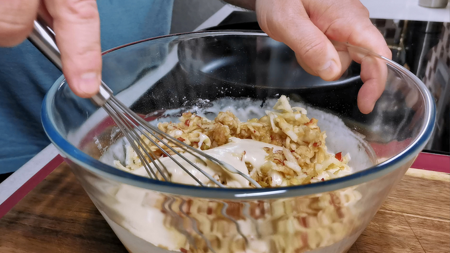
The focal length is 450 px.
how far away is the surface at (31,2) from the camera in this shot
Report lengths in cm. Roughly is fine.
26 cm.

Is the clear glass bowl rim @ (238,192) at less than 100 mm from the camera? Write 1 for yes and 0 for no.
0

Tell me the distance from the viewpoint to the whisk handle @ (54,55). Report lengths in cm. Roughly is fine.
28 cm.

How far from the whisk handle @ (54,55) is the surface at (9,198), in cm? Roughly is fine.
17 cm.

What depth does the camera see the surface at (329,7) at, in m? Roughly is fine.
0.41 m.

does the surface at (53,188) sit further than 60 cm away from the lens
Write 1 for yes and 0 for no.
0

